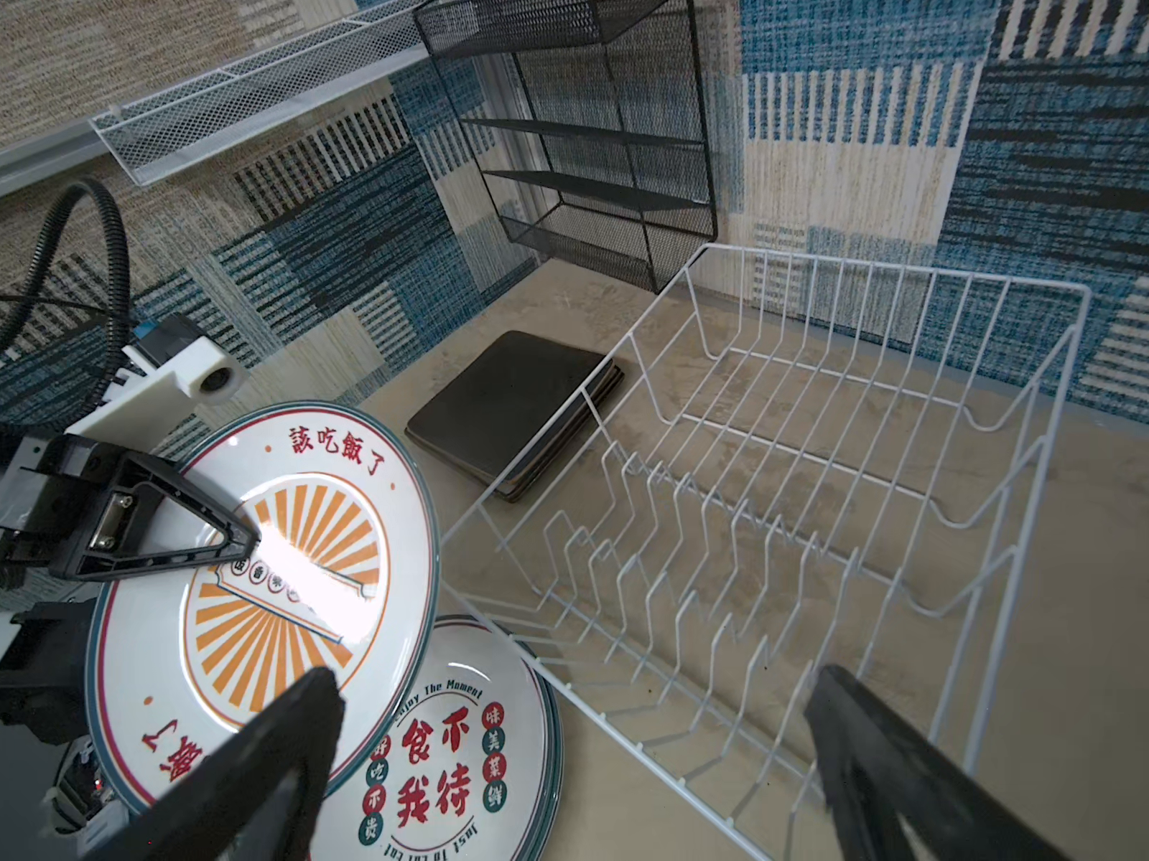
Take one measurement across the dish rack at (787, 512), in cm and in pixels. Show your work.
Actual size ≈ 52.1 cm
Edge pixels: (625, 745), (1040, 280)
Apparent size = √((1040 - 625)² + (745 - 280)²) = 623 px
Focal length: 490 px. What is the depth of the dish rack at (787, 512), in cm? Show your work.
Distance from the camera = focal length × actual size / apparent size = 490 × 52.1 / 623 = 41.0 cm
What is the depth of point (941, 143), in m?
0.43
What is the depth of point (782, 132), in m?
0.52
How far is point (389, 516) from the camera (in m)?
0.26
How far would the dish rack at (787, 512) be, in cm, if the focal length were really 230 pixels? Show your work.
Distance from the camera = focal length × actual size / apparent size = 230 × 52.1 / 623 = 19.2 cm
